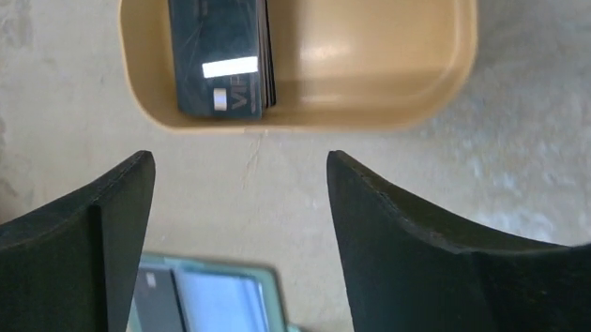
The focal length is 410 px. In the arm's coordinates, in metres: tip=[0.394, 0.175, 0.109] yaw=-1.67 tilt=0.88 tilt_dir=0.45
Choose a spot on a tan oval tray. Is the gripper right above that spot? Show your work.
Tan oval tray: pixel (459, 7)
Going straight down, the gripper lands at: (311, 128)
Gap right in the picture ≈ 0.060 m
Gap up in the picture ≈ 0.058 m
Picture right, in the arm's axes = (cos(yaw), sin(yaw)) = (cos(-1.67), sin(-1.67)) = (-0.099, -0.995)
Picture up, in the arm's axes = (-sin(yaw), cos(yaw)) = (0.995, -0.099)
Move = gap right * picture right + gap up * picture up = 0.060 * (-0.099, -0.995) + 0.058 * (0.995, -0.099) = (0.052, -0.065) m
Goal = tip + move = (0.394, 0.175) + (0.052, -0.065) = (0.446, 0.110) m
Length of the move = sqrt(0.052^2 + (-0.065)^2) = 0.083 m
Lined up (within 0.02 m)? 0.083 >= 0.02, so no
